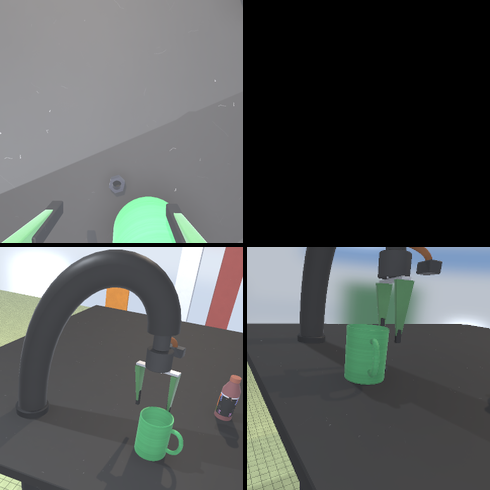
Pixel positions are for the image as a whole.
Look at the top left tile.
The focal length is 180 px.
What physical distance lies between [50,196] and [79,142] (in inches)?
2.80

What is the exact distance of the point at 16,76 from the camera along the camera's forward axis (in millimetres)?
204

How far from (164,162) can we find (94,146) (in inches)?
3.25

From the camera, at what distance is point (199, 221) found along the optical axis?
0.687ft

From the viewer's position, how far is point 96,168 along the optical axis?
20.7 cm

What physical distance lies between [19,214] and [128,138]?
152 millimetres

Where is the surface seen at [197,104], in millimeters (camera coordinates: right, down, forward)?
(87, -20, 206)

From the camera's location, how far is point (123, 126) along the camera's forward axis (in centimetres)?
20.6

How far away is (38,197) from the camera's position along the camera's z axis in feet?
0.68

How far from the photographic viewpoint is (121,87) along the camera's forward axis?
0.20 m

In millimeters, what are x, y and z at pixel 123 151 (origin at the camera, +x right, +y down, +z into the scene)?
(2, 34, 207)

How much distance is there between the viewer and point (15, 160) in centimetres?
20.6

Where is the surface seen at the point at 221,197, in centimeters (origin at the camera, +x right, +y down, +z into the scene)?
(11.7, 8.8, 20.9)

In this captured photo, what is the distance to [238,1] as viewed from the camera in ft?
0.67

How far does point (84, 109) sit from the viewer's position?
0.20 m

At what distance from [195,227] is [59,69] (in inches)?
9.43
